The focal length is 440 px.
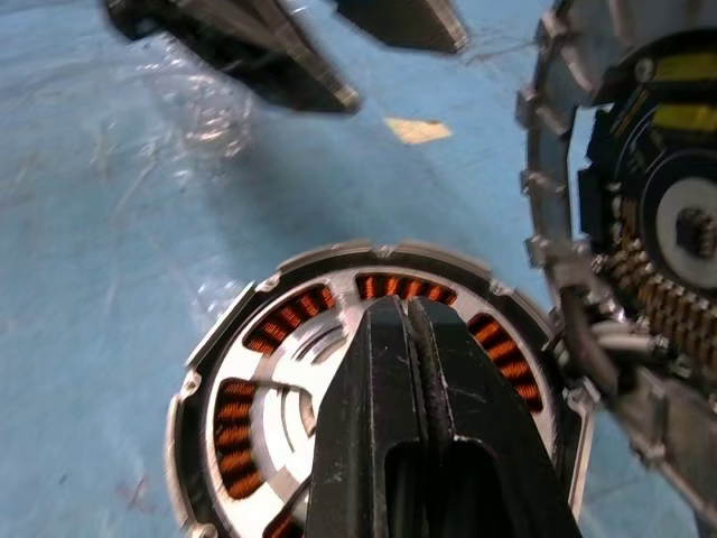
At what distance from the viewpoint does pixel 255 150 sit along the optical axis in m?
0.22

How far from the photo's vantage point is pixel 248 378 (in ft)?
0.36

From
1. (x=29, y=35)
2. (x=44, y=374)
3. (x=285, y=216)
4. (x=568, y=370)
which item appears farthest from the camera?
(x=29, y=35)

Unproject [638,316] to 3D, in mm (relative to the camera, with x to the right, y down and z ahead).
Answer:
(53, 9, 81)

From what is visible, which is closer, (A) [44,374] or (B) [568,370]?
(B) [568,370]

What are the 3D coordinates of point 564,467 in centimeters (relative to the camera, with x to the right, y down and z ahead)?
(4.3, 4.0, 8.8)

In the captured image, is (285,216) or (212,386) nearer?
(212,386)

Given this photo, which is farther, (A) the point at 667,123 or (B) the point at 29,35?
(B) the point at 29,35

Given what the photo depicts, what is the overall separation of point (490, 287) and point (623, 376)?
0.04 metres

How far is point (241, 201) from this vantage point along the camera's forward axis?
0.19 meters

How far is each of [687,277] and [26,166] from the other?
0.27m

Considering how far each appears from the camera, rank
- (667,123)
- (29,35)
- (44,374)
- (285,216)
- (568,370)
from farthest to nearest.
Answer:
1. (29,35)
2. (285,216)
3. (44,374)
4. (568,370)
5. (667,123)

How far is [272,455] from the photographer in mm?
100

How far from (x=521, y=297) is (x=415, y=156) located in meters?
0.11

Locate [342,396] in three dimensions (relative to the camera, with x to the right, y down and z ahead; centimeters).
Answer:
(-0.2, 1.9, 6.8)

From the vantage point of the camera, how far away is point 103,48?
0.31 metres

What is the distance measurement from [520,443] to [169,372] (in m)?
0.11

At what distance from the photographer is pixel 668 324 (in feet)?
0.24

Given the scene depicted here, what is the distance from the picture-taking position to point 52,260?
0.581ft

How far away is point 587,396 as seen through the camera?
3.59 inches

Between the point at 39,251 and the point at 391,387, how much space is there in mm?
180

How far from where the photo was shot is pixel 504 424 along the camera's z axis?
61 mm

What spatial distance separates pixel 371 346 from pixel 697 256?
0.168ft
